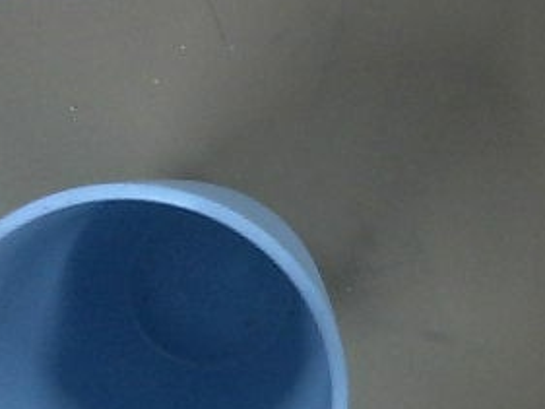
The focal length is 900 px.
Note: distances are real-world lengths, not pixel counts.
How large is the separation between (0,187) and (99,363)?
0.061 metres

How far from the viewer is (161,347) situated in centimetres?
27.0

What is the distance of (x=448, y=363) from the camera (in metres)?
0.266

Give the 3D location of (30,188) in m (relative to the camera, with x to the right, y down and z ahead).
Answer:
(-0.069, -0.004, 0.269)

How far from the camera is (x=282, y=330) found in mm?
266

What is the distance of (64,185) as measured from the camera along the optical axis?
0.881 feet

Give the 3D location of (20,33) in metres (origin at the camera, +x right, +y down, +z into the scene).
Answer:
(-0.071, -0.048, 0.264)

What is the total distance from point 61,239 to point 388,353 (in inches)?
4.01

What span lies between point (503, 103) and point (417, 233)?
0.149ft

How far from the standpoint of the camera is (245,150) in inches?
10.37

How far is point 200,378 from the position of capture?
265mm

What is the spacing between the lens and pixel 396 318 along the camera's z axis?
0.871 feet

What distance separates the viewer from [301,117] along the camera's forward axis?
10.28 inches

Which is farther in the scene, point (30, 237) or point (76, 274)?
point (76, 274)

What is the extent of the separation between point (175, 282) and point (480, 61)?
4.30 inches

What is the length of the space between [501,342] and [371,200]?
5.8 cm

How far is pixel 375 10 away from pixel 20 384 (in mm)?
137

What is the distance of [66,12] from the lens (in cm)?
26.3

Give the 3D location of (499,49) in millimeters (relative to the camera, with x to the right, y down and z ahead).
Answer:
(65, -45, 255)

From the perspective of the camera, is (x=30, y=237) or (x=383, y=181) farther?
(x=383, y=181)
